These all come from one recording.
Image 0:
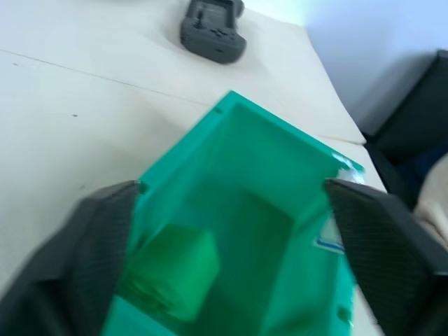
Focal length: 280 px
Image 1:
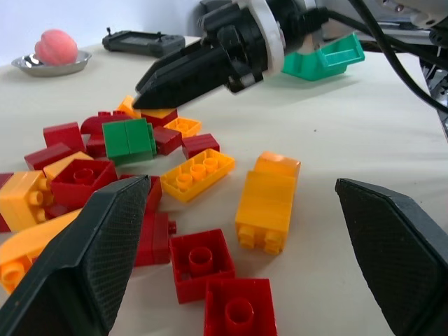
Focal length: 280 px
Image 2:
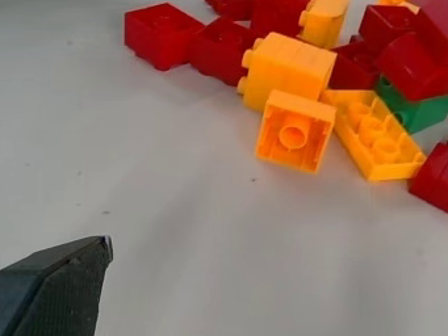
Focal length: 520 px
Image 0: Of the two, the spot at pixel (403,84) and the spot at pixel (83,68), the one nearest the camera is the spot at pixel (83,68).
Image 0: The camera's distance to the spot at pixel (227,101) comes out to 8 in.
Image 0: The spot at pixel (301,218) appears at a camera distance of 10 in.
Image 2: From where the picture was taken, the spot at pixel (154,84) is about 11 in away.
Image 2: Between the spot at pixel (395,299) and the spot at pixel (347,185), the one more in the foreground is the spot at pixel (395,299).
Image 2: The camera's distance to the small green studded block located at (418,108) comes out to 11 in.
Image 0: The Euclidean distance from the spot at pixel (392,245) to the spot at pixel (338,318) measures 4 in.
